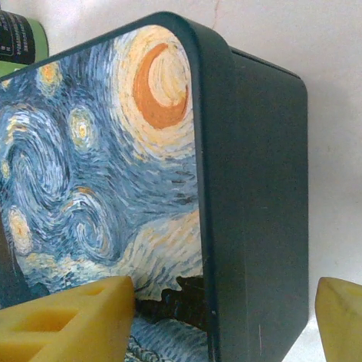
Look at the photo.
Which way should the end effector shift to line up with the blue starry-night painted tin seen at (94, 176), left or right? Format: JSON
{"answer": "left"}
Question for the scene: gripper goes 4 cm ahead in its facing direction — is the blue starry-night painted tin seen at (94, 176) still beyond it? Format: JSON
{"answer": false}
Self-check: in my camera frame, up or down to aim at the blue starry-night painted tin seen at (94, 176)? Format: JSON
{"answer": "up"}
